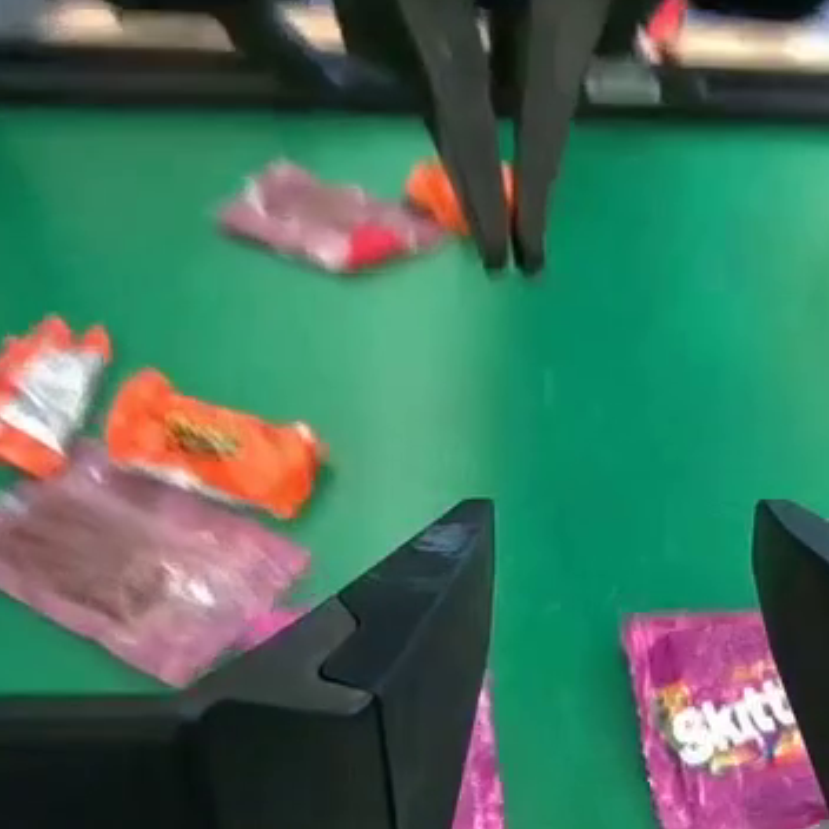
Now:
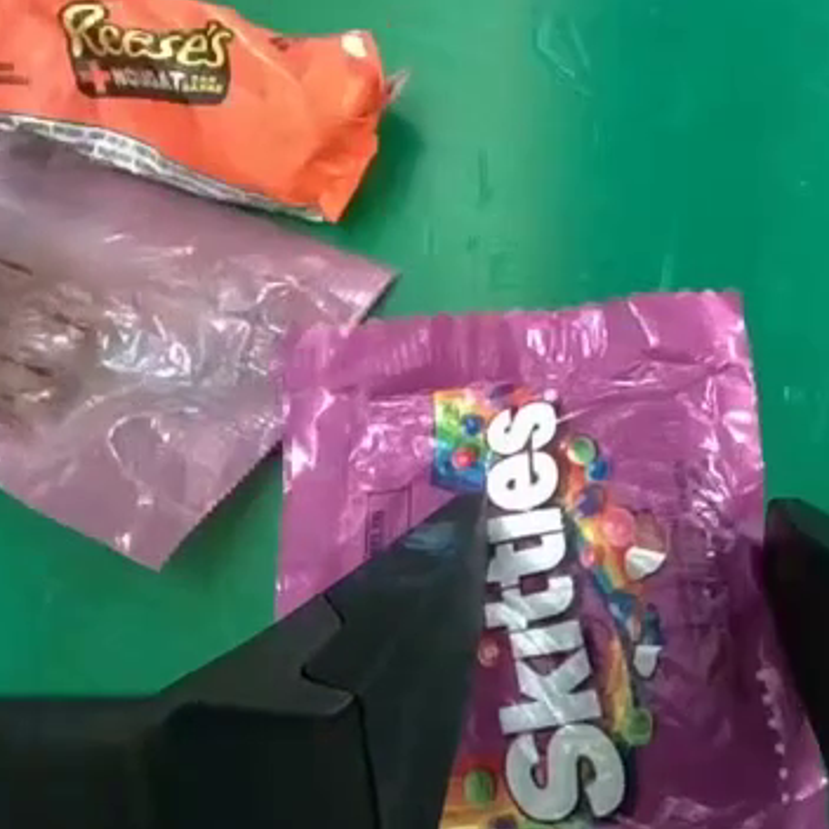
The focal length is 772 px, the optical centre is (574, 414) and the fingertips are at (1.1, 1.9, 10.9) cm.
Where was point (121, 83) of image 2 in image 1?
[188, 448]
